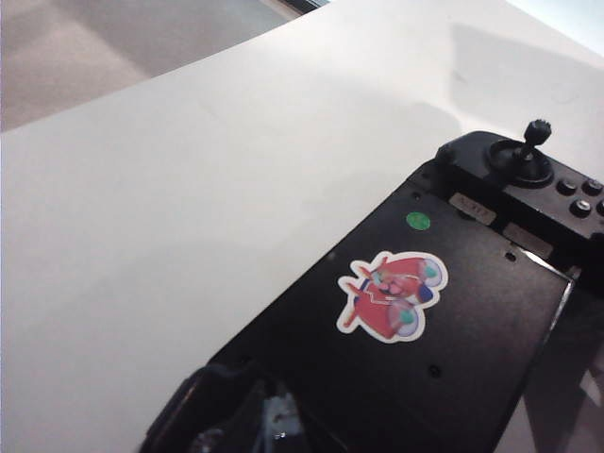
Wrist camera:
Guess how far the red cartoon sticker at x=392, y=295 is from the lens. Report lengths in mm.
158
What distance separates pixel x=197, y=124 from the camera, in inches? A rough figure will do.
9
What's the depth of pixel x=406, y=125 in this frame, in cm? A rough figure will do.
26
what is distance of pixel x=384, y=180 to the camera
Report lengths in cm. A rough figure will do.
23
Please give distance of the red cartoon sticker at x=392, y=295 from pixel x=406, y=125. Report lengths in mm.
140
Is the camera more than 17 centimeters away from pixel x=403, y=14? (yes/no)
Yes.
